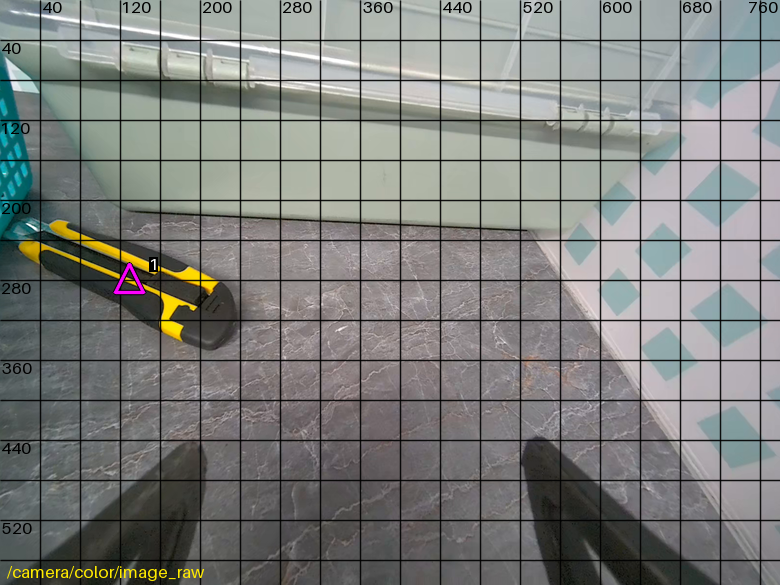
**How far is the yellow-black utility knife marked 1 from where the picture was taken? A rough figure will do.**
The depth of the yellow-black utility knife marked 1 is 19 cm.

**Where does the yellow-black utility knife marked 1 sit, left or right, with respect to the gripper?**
In the photo, the yellow-black utility knife marked 1 is found to the left of the gripper.

